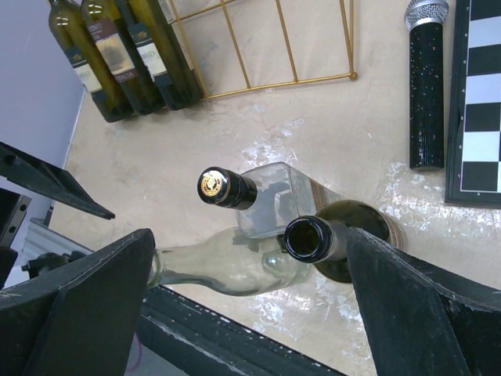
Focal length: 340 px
1. how much to nudge the hand left or right for the microphone
(in cm)
right: 22.9
2. Gripper pointing at the black cap at (226, 189) with under 4 cm of offset from its axis?
no
3. How much further along its pointing direction must the tool tip go to reach the level of the black cap at (226, 189)? (in cm) Number only.
9.1
4. Distance from the jaw tips to the microphone along the approach axis? (in cm) Number only.
35.9
